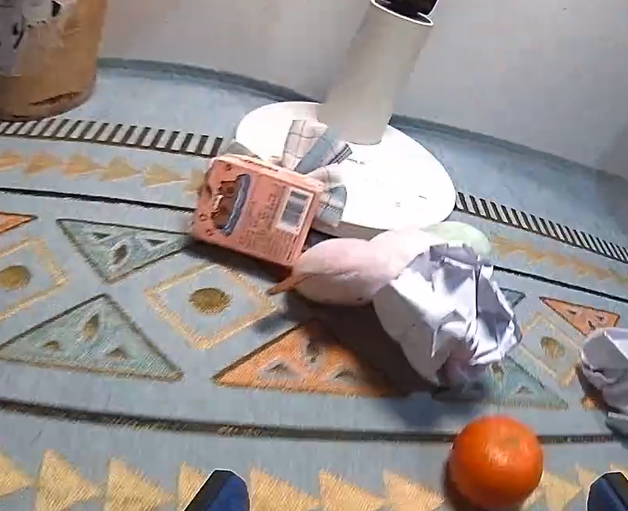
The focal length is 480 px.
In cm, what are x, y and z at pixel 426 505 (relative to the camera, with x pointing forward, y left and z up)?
(16.3, -4.1, -9.6)

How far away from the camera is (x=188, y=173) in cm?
28.9

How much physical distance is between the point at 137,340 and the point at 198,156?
0.501ft

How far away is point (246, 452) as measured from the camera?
0.542 ft

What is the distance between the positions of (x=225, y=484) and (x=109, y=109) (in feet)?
1.02

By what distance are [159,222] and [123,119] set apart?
0.407ft

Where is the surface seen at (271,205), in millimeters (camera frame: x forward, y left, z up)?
(230, 21, 24)

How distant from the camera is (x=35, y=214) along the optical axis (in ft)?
0.76

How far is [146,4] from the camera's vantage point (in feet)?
1.11

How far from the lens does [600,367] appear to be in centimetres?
23.2

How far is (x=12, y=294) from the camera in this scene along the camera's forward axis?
0.19 metres

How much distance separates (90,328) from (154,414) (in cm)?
5.0

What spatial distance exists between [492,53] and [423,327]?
30.2 centimetres

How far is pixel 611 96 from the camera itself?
39.1 centimetres

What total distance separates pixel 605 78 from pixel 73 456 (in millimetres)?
491

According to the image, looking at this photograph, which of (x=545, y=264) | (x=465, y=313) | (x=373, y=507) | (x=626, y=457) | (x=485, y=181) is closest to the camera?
(x=373, y=507)

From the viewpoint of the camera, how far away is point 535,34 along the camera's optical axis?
35.9 centimetres

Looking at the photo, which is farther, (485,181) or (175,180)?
(485,181)

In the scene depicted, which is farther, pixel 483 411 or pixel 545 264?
pixel 545 264

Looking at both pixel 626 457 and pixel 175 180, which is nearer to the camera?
pixel 626 457

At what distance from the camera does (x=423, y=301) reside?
7.20 inches

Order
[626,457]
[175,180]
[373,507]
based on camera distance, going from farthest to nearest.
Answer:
[175,180], [626,457], [373,507]

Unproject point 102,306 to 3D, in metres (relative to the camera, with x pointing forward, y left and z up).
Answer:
(0.199, 0.095, -0.018)
